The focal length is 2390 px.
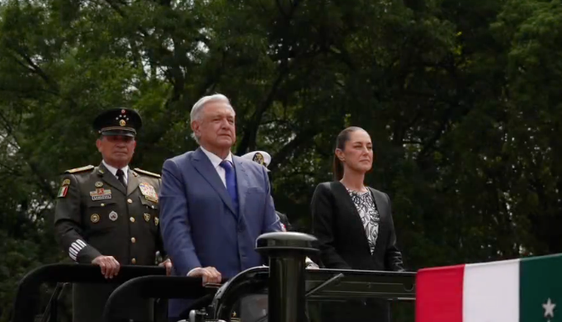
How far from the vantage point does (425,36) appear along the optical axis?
41.2 meters

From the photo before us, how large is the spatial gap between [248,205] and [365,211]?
170 cm

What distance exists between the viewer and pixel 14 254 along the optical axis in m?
48.6

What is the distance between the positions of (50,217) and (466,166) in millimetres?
10341

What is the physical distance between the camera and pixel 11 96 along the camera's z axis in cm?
4603

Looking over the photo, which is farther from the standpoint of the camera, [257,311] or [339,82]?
[339,82]

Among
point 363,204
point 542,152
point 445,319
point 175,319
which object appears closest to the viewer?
point 445,319

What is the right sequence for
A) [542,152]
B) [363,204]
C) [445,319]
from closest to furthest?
[445,319] → [363,204] → [542,152]

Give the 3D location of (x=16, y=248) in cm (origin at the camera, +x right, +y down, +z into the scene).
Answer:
(-546, 180, 4940)

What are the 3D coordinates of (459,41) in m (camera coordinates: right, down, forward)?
(3.30, -2.20, 44.16)

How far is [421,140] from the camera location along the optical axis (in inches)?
1805

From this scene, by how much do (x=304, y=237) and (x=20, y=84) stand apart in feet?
130

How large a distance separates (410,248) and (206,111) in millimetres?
30935

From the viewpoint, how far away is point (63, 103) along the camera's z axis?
1683 inches

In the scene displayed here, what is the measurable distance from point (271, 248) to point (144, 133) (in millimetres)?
35095

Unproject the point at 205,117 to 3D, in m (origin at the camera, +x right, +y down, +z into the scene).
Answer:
(-0.30, -0.17, 9.42)

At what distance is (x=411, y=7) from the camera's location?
139 feet

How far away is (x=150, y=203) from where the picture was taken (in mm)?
11561

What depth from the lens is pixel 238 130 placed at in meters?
42.7

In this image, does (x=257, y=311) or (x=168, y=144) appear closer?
(x=257, y=311)

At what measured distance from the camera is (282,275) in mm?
6300

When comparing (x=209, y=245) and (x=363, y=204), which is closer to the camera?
(x=209, y=245)
